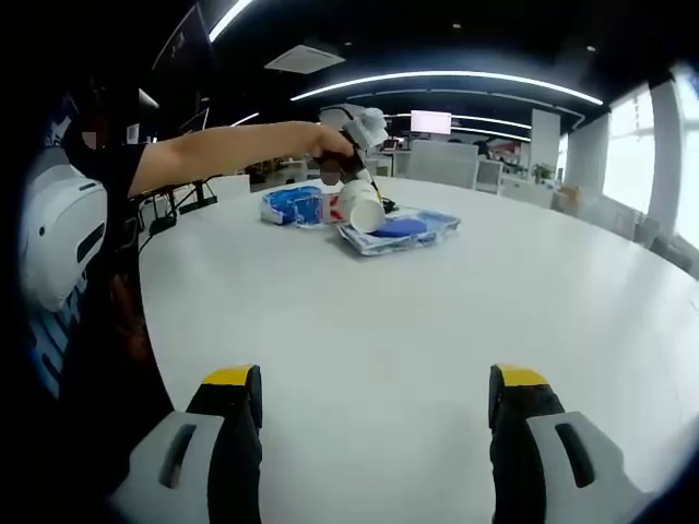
### Determine whether the spot at pixel [494, 400] or the spot at pixel [390, 452] is closer to the camera.
the spot at pixel [494, 400]

### Between the spot at pixel [541, 367] and the spot at pixel [287, 299], which is further from where the shot was taken?
the spot at pixel [287, 299]

### At what distance from the camera does the spot at pixel [448, 153] appear? A rough figure will do.
~1285 millimetres

### What distance is the spot at pixel [362, 275] from the camera at? A rough figure will do.
~271 millimetres

### How far does the spot at pixel [332, 429] lie from the point of view of this shot? A rough figure will do.
~112 millimetres

